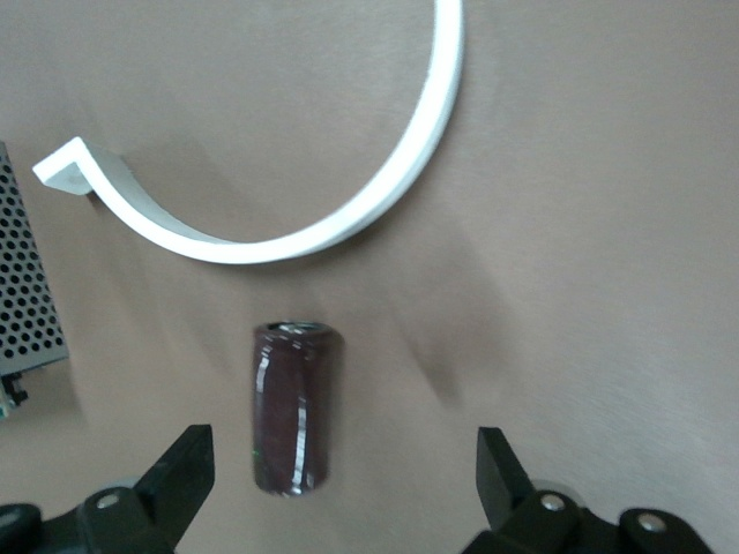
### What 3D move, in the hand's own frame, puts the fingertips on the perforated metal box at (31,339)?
left 14.2 centimeters, up 3.3 centimeters, forward 3.6 centimeters

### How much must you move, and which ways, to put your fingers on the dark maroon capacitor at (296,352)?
left 1.8 centimeters, up 3.6 centimeters, forward 0.3 centimeters

